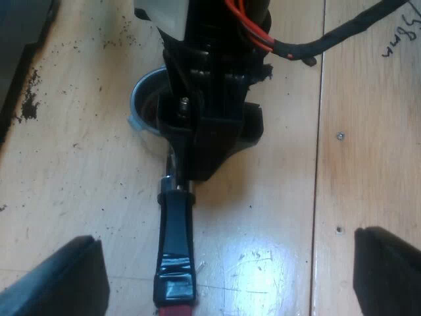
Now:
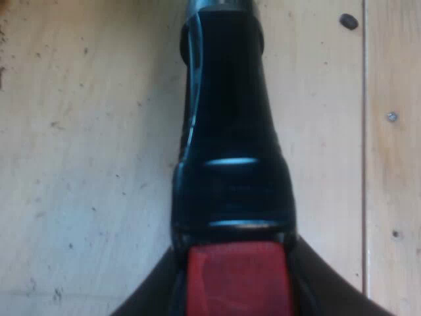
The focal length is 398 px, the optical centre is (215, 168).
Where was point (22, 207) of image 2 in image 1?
[50, 208]
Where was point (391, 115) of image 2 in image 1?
[340, 134]
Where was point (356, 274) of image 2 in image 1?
[306, 261]
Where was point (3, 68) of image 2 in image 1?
[38, 103]
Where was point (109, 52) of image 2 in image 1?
[118, 89]
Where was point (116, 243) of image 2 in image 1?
[118, 235]
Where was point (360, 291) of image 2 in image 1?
[308, 273]
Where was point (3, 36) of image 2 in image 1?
[39, 78]
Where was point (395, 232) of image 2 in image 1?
[338, 228]
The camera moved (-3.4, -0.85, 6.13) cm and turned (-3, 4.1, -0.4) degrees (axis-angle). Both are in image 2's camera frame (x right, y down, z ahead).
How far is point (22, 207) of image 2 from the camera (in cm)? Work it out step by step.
Same point in image 1: (50, 208)
Lens distortion: small
Without the rotation = (50, 208) rotated by (3, -4.1, 0.4) degrees = (16, 187)
Shift in y = 187 − 207 = -20 px
Pixels from centre = 187 − 168 = 19 px
Depth = (focal length × move down − pixels from centre × move ahead) ÷ shift = (398 × (-0.85) − 19 × 6.13) ÷ (-20) = (-338.3 − 116.47) ÷ (-20) = -454.77 ÷ (-20) = 22.7 cm
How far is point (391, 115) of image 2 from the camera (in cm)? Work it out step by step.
Same point in image 1: (340, 134)
Lens distortion: small
Without the rotation = (340, 134) rotated by (3, -4.1, 0.4) degrees = (310, 115)
Shift in x = 310 − 391 = -81 px
Pixels from centre = 310 − 215 = 95 px
Depth = (focal length × move right − pixels from centre × move ahead) ÷ shift = (398 × (-3.4) − 95 × 6.13) ÷ (-81) = (-1353.2 − 582.35) ÷ (-81) = -1935.55 ÷ (-81) = 23.9 cm
